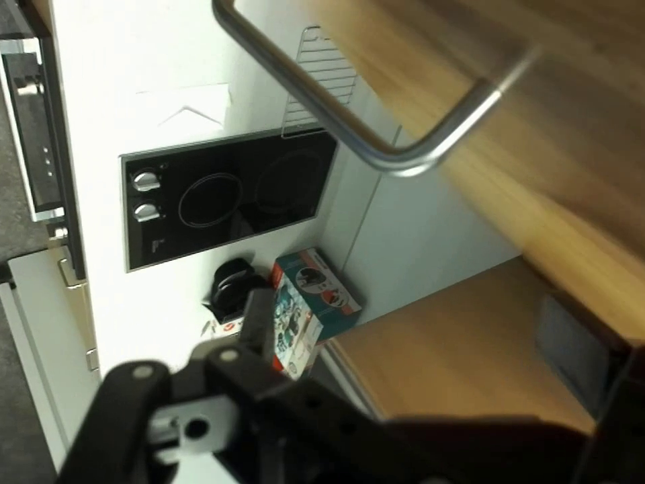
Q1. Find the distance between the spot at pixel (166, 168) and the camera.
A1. Around 918 millimetres

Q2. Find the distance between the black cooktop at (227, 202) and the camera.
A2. Around 1082 millimetres

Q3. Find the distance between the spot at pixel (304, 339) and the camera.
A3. Around 1325 millimetres

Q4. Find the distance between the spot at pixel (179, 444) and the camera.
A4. Around 112 millimetres

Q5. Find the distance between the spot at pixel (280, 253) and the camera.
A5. Around 1355 millimetres

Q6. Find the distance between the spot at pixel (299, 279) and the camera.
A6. Around 1311 millimetres

